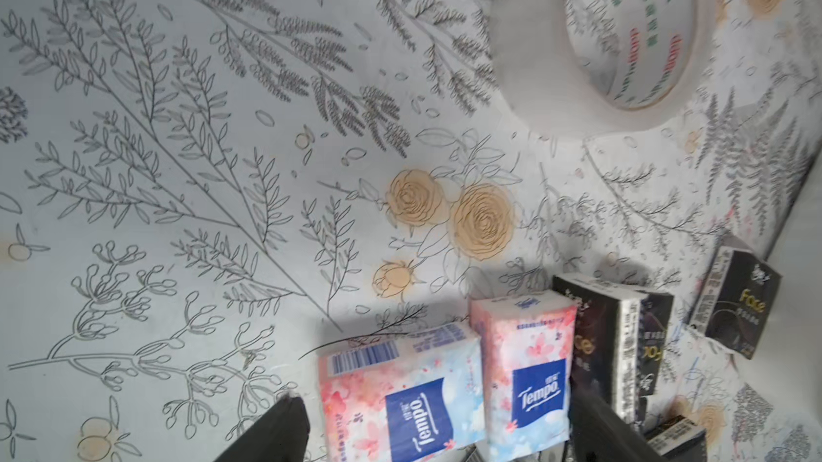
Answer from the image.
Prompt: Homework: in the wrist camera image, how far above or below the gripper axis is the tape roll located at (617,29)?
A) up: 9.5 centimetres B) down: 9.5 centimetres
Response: A

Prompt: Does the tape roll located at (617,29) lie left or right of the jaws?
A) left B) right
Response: B

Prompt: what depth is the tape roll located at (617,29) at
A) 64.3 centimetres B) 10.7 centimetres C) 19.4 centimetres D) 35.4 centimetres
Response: C

